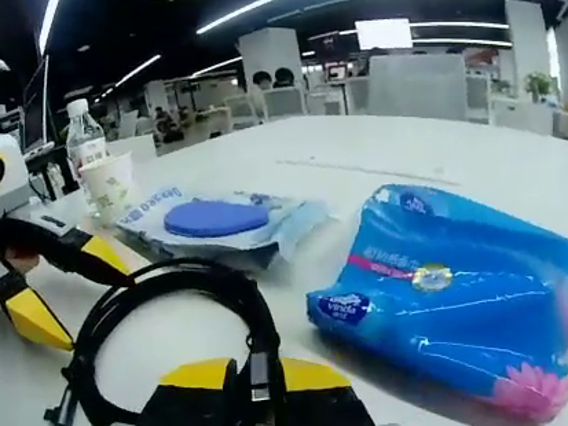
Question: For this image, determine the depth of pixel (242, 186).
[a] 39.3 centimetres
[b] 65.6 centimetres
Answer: [a] 39.3 centimetres

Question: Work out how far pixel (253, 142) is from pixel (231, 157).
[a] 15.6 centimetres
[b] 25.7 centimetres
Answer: [a] 15.6 centimetres

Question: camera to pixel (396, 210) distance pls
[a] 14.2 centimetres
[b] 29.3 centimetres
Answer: [a] 14.2 centimetres

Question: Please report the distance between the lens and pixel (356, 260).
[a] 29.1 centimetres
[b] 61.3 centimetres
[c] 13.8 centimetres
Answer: [c] 13.8 centimetres

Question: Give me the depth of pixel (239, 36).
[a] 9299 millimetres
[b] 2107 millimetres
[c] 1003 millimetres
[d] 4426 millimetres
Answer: [d] 4426 millimetres

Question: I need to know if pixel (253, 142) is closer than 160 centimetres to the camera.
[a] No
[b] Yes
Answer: [b] Yes

